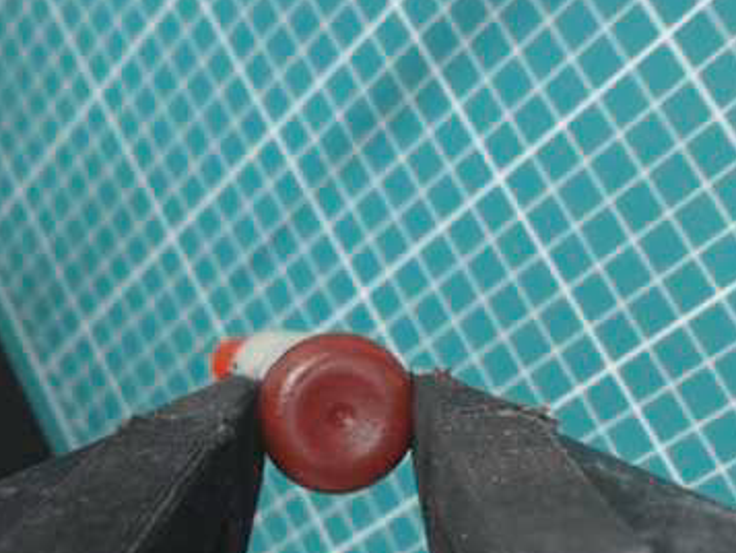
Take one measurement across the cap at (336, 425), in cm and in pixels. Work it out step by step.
Actual size ≈ 1.8 cm
Endpoints: (336, 335), (336, 492)
Size in pixels = 492 - 335 = 157 px
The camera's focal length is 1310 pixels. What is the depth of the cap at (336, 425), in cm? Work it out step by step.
Distance from the camera = focal length * actual size / size in pixels = 1310 * 1.8 / 157 = 15.0 cm
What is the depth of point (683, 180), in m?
0.265
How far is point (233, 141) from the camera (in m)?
0.346
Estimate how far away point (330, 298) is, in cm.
33.2
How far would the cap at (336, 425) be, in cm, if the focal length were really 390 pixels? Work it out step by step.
Distance from the camera = focal length * actual size / size in pixels = 390 * 1.8 / 157 = 4.5 cm
